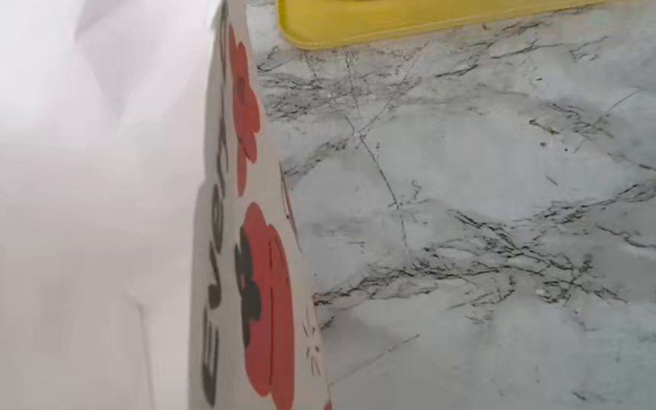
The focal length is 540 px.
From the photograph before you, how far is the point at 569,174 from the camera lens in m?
0.401

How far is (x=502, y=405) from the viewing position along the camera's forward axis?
33.5 cm

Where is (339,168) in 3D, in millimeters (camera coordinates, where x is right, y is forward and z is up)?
(4, 416, 26)

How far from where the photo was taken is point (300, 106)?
0.447m

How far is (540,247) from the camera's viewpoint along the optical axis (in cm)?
37.9

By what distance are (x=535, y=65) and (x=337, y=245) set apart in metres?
0.198

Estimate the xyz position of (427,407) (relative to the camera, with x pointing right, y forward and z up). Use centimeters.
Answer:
(5.0, 33.5, -10.6)

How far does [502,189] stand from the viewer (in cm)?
39.9

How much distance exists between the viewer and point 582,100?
43.0 cm

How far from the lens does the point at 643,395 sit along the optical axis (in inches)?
13.25

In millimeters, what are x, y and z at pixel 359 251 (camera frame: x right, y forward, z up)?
(16, 384, -28)

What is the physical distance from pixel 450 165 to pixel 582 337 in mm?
125

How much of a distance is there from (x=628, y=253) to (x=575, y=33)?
16.8 centimetres

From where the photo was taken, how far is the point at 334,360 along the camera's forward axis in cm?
35.0

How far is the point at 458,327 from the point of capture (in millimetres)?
357
